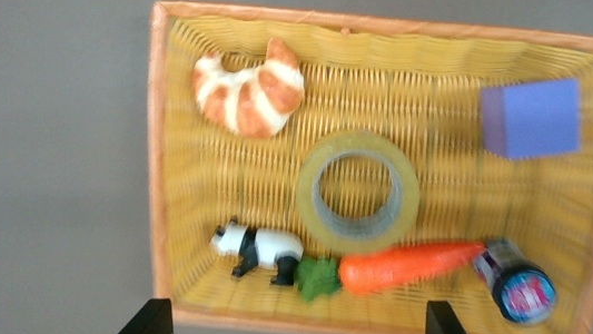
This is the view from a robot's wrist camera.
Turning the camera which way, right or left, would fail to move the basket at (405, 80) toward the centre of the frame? Left.
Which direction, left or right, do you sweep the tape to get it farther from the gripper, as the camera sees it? Right.
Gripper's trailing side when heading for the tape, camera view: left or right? Left.
